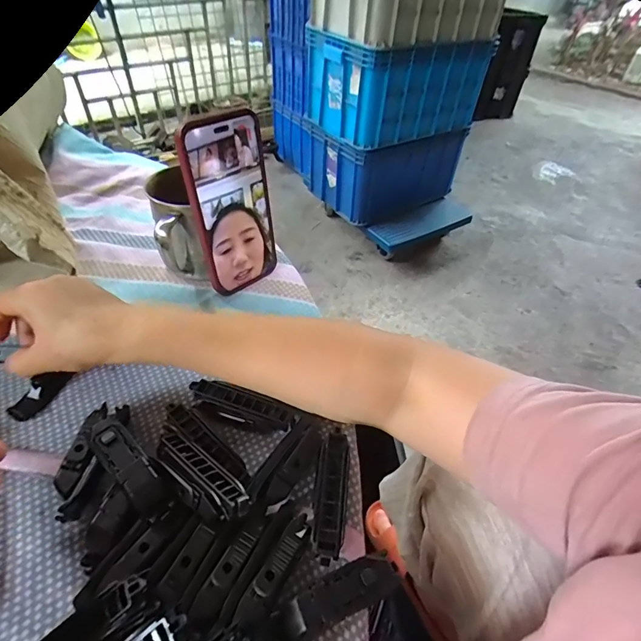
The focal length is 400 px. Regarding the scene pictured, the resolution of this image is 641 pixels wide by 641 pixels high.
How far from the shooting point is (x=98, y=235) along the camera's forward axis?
0.465 metres

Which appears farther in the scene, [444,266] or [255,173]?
[444,266]

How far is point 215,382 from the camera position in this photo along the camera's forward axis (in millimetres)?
301

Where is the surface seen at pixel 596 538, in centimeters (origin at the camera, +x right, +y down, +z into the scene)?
(13.9, 11.0, 20.2)

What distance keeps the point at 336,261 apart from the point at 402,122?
2.033 ft

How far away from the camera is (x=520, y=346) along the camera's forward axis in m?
1.456

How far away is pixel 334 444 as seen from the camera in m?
0.271

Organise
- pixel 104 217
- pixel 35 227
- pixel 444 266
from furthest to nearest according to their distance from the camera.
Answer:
1. pixel 444 266
2. pixel 104 217
3. pixel 35 227

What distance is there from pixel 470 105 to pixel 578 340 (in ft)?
3.667

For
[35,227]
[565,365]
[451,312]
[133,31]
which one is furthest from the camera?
[133,31]

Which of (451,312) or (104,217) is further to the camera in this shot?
(451,312)

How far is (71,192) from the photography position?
0.539 metres

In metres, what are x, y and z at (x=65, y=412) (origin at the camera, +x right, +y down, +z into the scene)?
(-0.196, 0.071, 0.307)

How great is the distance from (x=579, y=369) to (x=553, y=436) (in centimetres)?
143.8

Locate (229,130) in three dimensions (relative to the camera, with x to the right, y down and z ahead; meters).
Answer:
(-0.075, -0.157, 0.330)

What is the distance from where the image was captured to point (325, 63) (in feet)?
4.888

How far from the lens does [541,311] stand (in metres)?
1.613

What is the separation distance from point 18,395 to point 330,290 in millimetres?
1415

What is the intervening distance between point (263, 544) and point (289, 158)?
250.9cm

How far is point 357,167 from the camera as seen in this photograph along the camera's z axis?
155.1 cm

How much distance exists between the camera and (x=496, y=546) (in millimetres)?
323

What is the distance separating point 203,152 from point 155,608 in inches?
12.03

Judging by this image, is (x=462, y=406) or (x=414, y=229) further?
(x=414, y=229)
